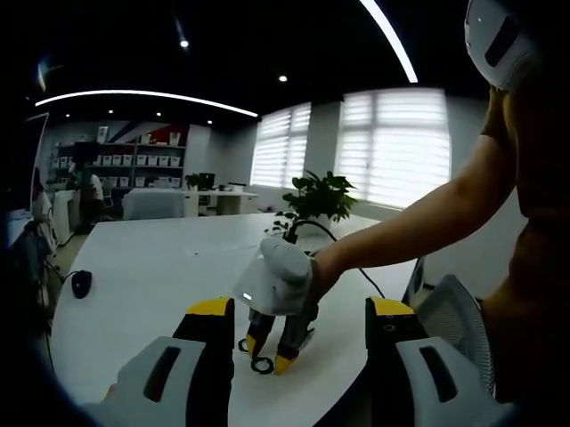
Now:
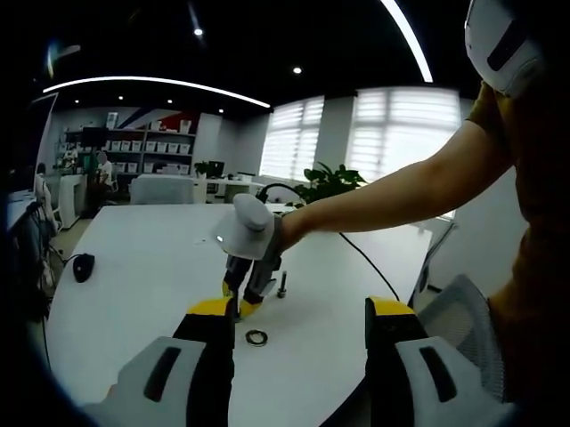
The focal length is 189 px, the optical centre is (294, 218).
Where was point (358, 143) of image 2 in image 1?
[346, 148]
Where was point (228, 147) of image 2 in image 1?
[218, 158]
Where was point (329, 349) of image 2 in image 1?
[321, 352]
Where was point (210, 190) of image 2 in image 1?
[202, 202]
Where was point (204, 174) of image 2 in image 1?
[195, 186]
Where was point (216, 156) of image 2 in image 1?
[207, 167]
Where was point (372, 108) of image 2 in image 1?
[359, 112]
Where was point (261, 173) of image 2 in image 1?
[252, 183]
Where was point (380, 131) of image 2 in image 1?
[368, 134]
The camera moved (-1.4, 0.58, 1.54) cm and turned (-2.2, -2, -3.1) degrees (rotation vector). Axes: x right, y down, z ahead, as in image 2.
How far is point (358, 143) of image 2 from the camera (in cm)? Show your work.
Same point in image 1: (346, 148)
Lens distortion: too large to triangulate
Depth: about 250.3 cm
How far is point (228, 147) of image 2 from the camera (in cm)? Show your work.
Same point in image 1: (218, 158)
Lens distortion: too large to triangulate
Depth: about 492.8 cm
